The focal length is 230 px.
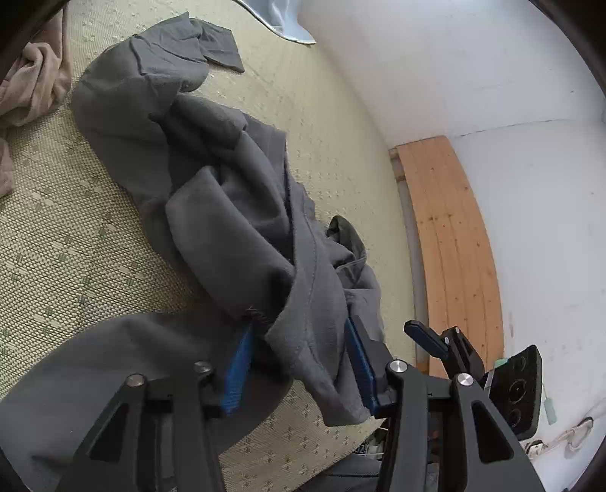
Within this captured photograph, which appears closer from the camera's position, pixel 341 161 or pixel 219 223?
pixel 219 223

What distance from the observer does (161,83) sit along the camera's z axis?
8.6 cm

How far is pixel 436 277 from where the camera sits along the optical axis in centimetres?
102.9

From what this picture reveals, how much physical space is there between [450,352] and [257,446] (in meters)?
0.195

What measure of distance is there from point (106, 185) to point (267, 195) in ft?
0.361

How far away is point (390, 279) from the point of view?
647 mm

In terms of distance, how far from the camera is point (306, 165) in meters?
0.341

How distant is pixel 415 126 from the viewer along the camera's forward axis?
118.6cm

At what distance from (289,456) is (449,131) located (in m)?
1.769

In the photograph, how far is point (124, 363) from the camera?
0.317 feet

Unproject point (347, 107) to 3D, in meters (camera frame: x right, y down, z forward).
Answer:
(0.177, -0.573, 0.713)

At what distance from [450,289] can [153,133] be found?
4.004 ft

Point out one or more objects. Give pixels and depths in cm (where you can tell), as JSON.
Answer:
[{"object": "crumpled grey hoodie", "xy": [212, 212], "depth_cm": 11.2}, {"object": "wooden board", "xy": [451, 246], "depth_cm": 102.1}, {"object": "woven straw mat", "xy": [76, 246]}]

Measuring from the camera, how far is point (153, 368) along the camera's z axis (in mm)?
108

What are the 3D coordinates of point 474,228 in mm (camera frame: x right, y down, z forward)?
(917, -179, 964)

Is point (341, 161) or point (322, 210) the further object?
point (341, 161)

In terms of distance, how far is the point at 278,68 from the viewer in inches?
13.33

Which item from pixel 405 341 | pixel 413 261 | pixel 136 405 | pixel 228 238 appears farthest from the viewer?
pixel 413 261
